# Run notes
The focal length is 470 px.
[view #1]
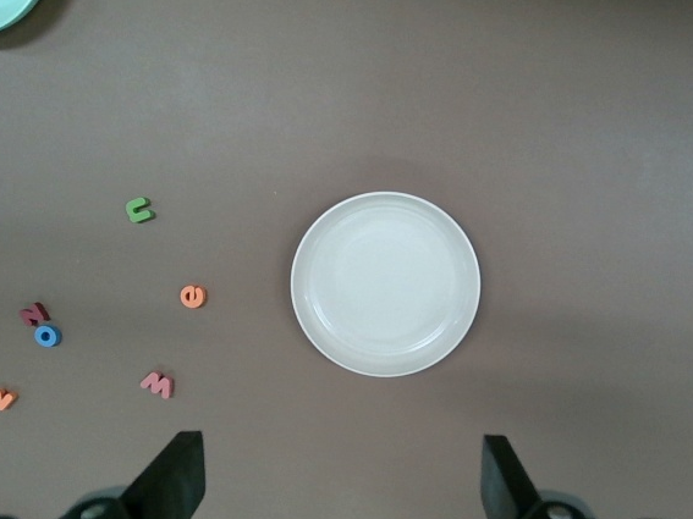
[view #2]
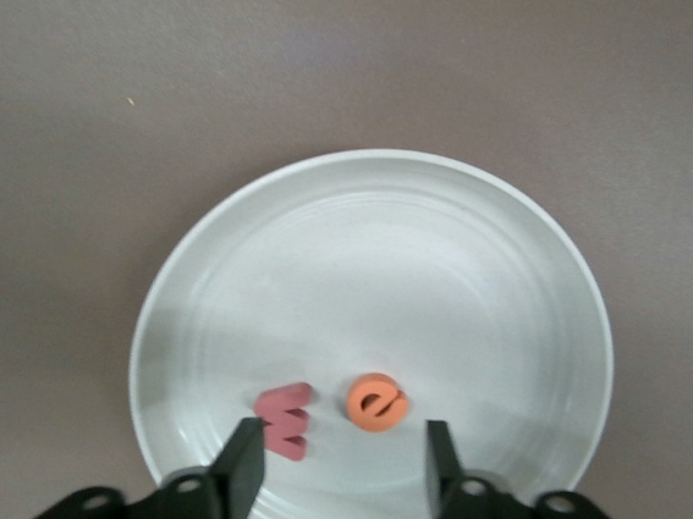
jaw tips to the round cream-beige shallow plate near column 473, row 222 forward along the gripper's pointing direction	0.038 metres
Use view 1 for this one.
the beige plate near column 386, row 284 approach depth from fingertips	0.354 metres
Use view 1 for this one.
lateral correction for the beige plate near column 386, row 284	0.023 metres to the right
